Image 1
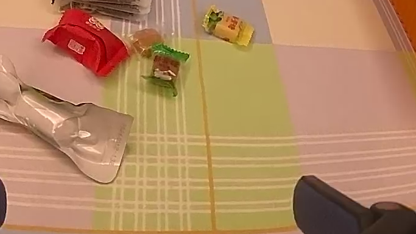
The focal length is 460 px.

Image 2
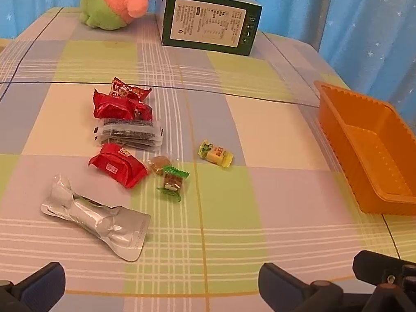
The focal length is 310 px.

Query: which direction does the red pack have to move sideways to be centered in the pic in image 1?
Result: right
